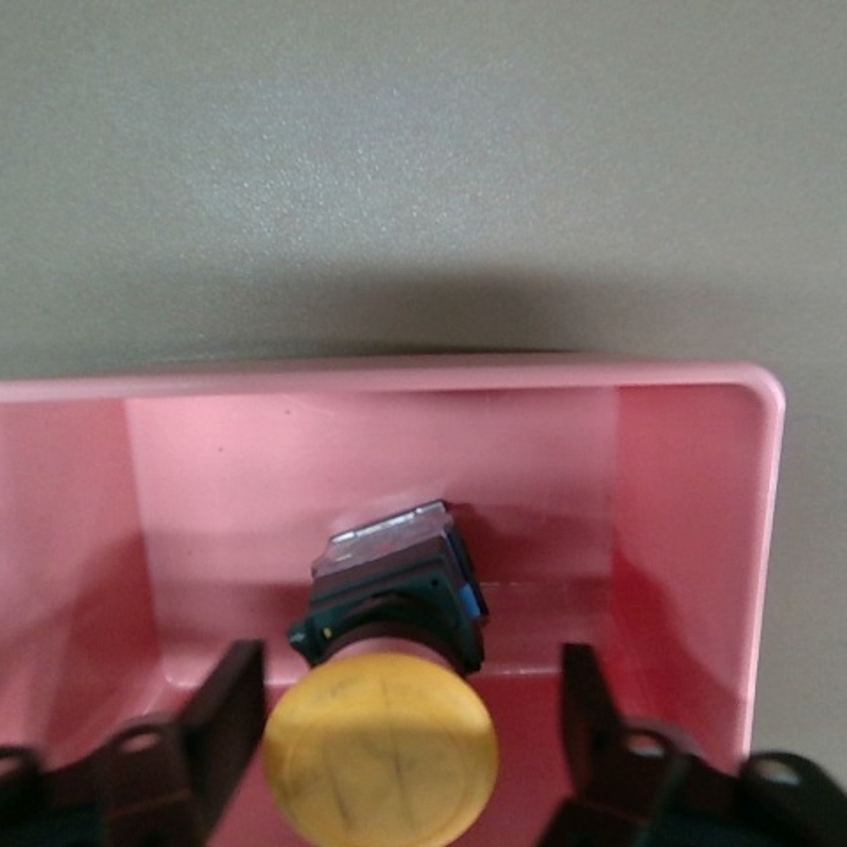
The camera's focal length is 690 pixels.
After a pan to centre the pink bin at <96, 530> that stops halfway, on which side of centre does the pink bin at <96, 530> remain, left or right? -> Left.
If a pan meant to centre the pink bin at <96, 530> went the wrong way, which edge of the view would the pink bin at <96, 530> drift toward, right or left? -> Left.
